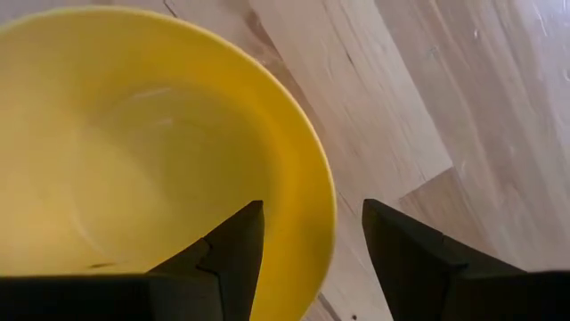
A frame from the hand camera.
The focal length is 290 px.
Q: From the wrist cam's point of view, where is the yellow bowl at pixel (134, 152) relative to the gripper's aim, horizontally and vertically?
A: 7.7 centimeters to the left and 1.5 centimeters up
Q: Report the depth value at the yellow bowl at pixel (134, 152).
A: roughly 12.5 centimeters
